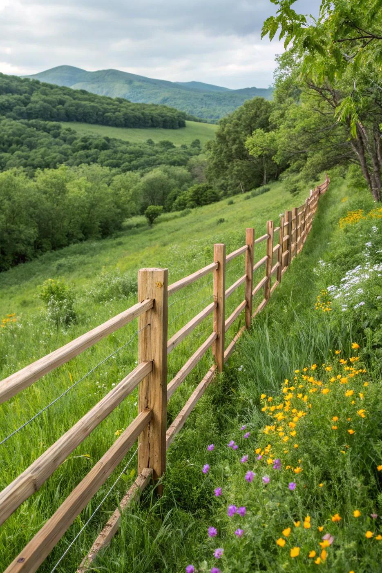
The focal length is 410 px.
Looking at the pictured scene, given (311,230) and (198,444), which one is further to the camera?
(311,230)

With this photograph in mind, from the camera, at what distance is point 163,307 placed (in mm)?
2625

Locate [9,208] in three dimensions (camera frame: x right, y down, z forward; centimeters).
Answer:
(-1792, -769, 4037)

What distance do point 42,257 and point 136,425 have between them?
134 feet

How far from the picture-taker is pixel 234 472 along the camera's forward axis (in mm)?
2701

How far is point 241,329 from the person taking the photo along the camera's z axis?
5.66 m

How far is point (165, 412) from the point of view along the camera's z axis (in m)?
2.76

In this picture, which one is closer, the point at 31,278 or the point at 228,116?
the point at 31,278

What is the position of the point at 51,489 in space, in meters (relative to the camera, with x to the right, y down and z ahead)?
(-0.88, 1.28, 2.56)

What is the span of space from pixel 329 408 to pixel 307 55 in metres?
2.57

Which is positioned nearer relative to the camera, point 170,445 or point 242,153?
point 170,445

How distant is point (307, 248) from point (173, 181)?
67.1 m

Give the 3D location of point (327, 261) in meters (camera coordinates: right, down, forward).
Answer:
(2.48, -0.45, 7.47)

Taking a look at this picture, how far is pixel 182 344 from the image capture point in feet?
16.1

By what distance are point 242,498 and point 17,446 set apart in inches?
68.3

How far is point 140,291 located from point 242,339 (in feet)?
8.68

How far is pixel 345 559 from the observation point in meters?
1.53

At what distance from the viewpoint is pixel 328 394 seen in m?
2.73

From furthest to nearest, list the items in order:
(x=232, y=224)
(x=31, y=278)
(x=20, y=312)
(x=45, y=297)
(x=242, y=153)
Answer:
(x=242, y=153) > (x=31, y=278) > (x=232, y=224) > (x=20, y=312) > (x=45, y=297)

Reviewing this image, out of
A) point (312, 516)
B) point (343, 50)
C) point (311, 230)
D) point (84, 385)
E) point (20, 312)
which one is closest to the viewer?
point (312, 516)

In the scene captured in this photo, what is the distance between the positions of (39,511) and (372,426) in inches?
78.2

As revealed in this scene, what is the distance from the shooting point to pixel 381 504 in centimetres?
180

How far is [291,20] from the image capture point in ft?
9.96
